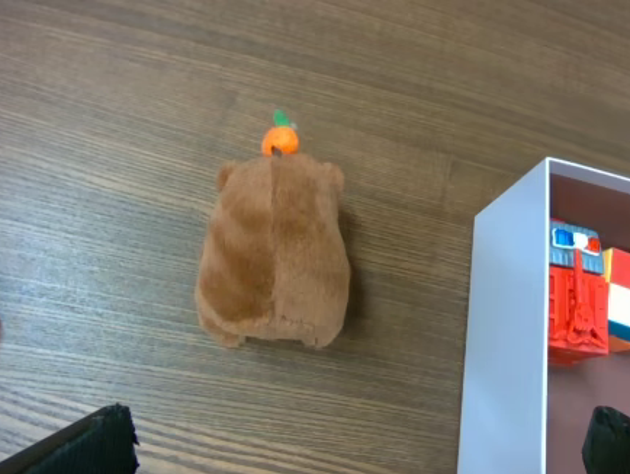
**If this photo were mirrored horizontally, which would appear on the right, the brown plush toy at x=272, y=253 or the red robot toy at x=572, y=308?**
the brown plush toy

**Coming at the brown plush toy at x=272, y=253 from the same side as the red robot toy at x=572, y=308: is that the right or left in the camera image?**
right

